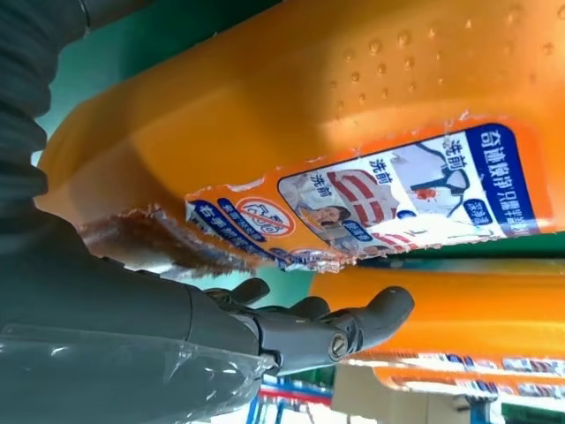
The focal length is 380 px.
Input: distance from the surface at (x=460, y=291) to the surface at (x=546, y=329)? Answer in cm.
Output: It comes to 4.6 centimetres.
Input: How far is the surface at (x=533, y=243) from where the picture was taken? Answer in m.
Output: The surface at (x=533, y=243) sits about 0.213 metres away.
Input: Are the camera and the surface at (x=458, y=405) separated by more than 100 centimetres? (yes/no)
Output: No
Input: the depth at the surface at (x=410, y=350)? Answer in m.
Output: The depth is 0.233 metres.
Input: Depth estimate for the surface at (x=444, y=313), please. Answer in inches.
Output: I'd estimate 8.5 inches.
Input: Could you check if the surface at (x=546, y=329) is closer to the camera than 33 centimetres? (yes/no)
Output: Yes
